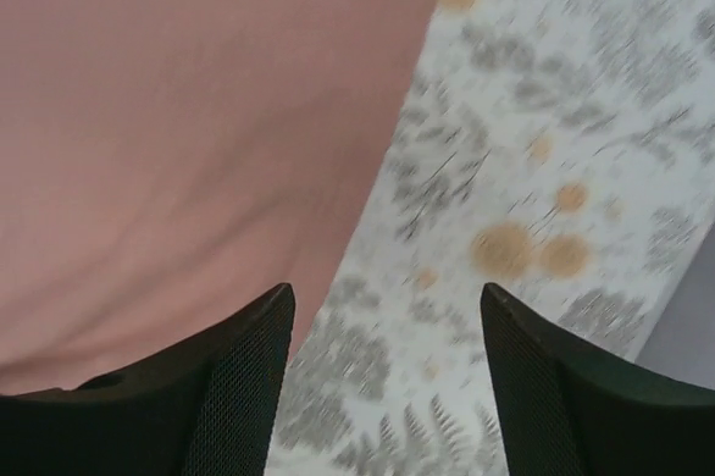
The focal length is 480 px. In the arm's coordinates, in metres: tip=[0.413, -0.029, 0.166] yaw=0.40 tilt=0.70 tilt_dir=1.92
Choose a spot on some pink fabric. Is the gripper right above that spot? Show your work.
Pink fabric: pixel (204, 84)
Where the gripper would land: (378, 218)
Error right in the picture ≈ -0.102 m
Error up in the picture ≈ 0.080 m
Picture right, in the arm's axes = (cos(yaw), sin(yaw)) = (cos(0.40), sin(0.40)) = (0.921, 0.389)
Picture up, in the arm's axes = (-sin(yaw), cos(yaw)) = (-0.389, 0.921)
Move = error right × picture right + error up × picture up = -0.102 × (0.921, 0.389) + 0.080 × (-0.389, 0.921) = (-0.125, 0.034) m
Goal = tip + move = (0.413, -0.029) + (-0.125, 0.034) = (0.288, 0.005) m
Distance to move = √((-0.125)² + 0.034²) = 0.130 m
Lined up (within 0.02 m)? 0.130 ≥ 0.02, so no
